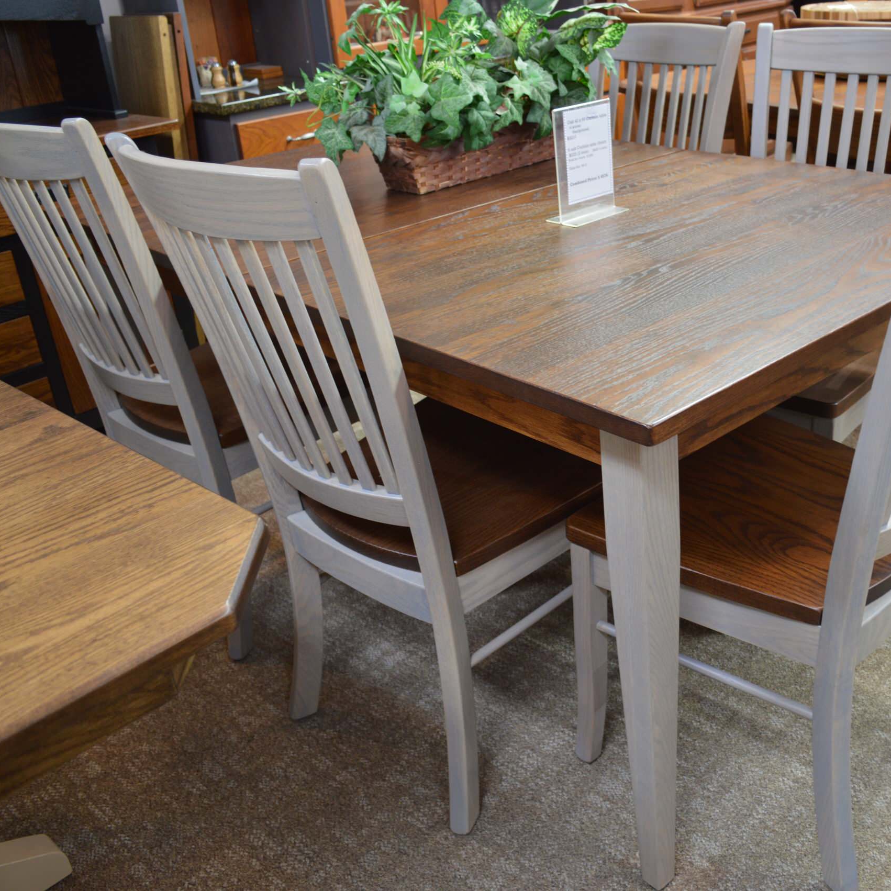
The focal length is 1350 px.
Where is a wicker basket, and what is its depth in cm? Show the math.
Pixel: (459, 161)
Opposite edges: (382, 173), (552, 145)
Span in the image = sqrt((552 - 382)**2 + (173 - 145)**2) = 172 px
Actual span ~ 32.2 cm
Distance = focal length * actual span / span in the image = 1350 * 32.2 / 172 = 252.7 cm
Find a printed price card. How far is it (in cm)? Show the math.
Pixel: (584, 162)
Opposite edges: (584, 102), (584, 224)
Span in the image = 224 - 102 = 122 px
Actual span ~ 20.3 cm
Distance = focal length * actual span / span in the image = 1350 * 20.3 / 122 = 224.6 cm
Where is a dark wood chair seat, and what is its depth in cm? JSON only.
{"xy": [761, 520], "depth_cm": 196.0}
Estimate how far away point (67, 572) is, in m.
1.329
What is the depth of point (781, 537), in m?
1.922
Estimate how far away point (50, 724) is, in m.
1.201
